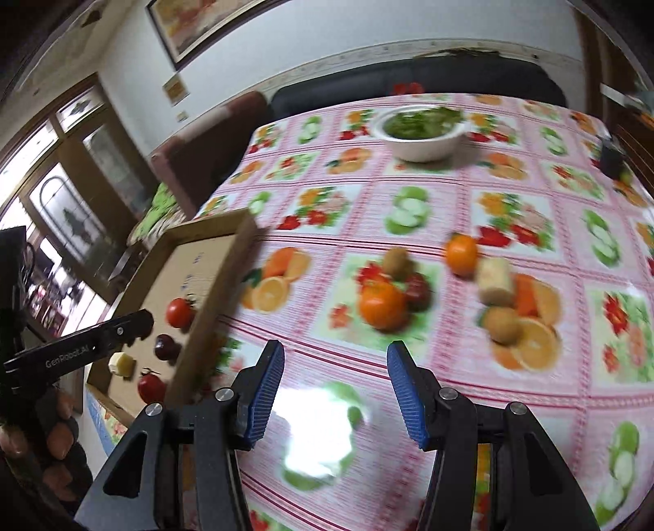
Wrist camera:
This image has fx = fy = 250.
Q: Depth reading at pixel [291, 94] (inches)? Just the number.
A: 50.5
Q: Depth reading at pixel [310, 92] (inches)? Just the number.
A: 48.4
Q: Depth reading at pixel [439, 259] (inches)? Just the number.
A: 8.5
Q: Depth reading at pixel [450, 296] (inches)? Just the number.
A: 7.5
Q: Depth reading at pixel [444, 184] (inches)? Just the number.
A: 10.9
